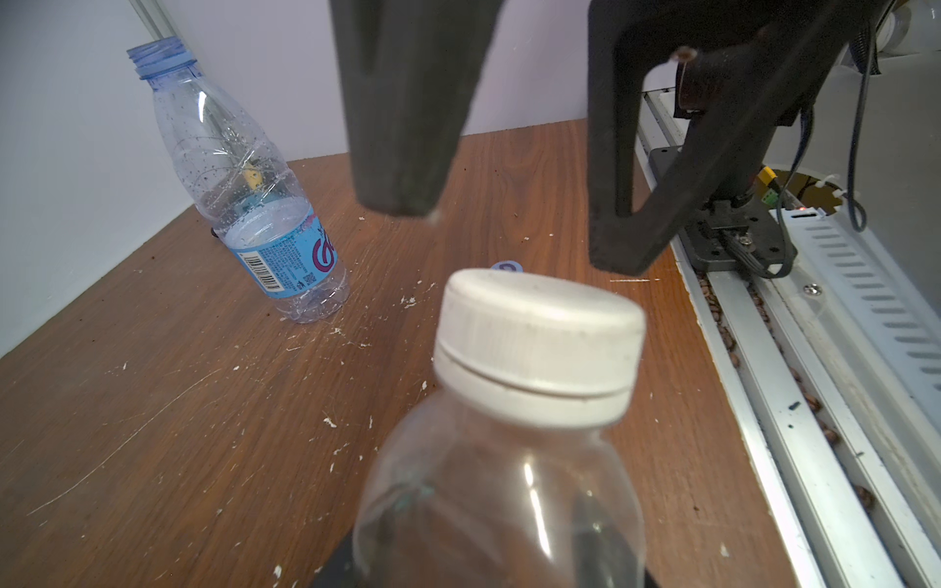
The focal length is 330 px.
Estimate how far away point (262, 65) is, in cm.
54.6
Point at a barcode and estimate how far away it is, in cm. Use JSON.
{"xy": [262, 275], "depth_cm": 26.3}
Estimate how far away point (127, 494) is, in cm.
22.9
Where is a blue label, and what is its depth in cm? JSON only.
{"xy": [285, 249], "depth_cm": 25.6}
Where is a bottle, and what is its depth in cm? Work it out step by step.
Position in the image: (223, 153)
Edges: (195, 205), (277, 151)
Span in the image = √((277 − 195)² + (205 − 151)²) = 98 px
True span ≈ 6.5 cm
Depth = focal length × true span ÷ span in the image = 330 × 6.5 ÷ 98 = 21.9 cm
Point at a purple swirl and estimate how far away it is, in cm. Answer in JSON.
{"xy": [323, 253], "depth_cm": 28.2}
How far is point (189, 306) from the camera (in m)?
0.367
